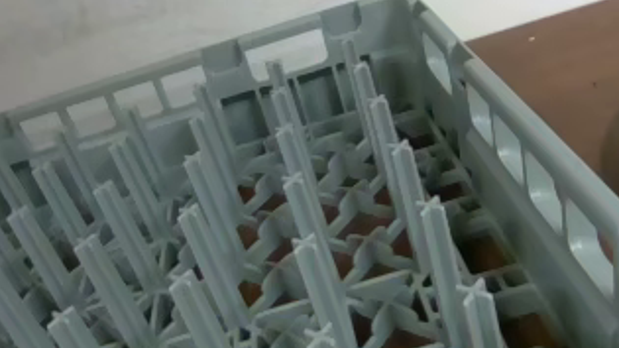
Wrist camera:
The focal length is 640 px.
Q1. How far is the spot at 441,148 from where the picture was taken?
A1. Looking through the camera, the spot at 441,148 is about 43.5 cm away.

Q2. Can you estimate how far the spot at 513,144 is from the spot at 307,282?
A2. A straight line from the spot at 307,282 to the spot at 513,144 would be 12.1 cm long.

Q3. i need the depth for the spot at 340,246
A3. The distance between the lens and the spot at 340,246 is 37.8 cm.

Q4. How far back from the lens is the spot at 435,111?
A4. The distance from the camera to the spot at 435,111 is 45.3 cm.

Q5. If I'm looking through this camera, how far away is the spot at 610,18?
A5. Looking through the camera, the spot at 610,18 is about 57.8 cm away.

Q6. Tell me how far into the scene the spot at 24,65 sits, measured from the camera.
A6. The depth at the spot at 24,65 is 59.3 cm.

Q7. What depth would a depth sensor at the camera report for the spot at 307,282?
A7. The depth of the spot at 307,282 is 26.5 cm.

